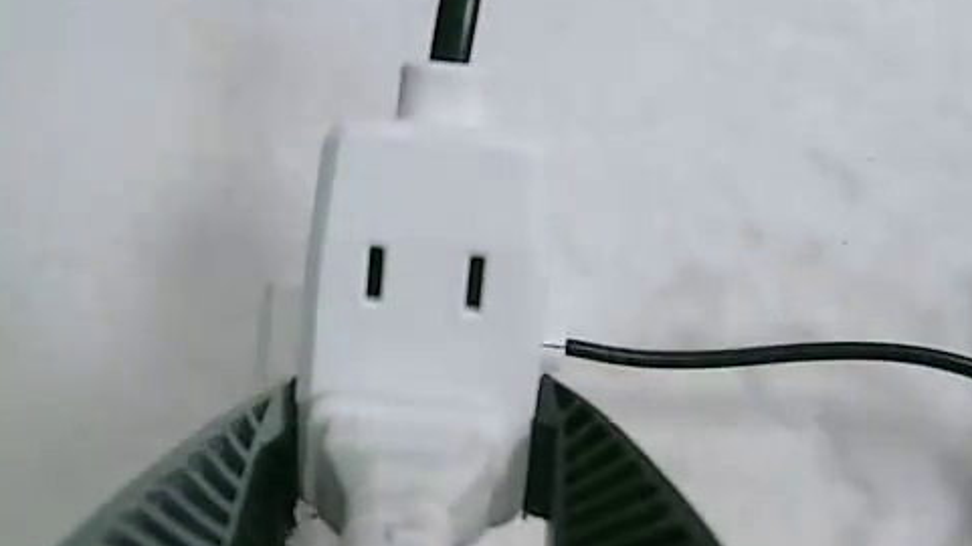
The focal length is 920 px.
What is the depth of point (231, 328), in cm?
17.3
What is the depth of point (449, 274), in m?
0.107
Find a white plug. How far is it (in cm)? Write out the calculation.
Position in the image: (425, 269)
Edge pixels: (304, 325), (540, 340)
Size in pixels = sqrt((540 - 304)^2 + (340 - 325)^2) = 236 px
Real size ≈ 2.8 cm
Depth = focal length * real size / size in pixels = 920 * 2.8 / 236 = 10.9 cm
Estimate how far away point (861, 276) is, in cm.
15.6
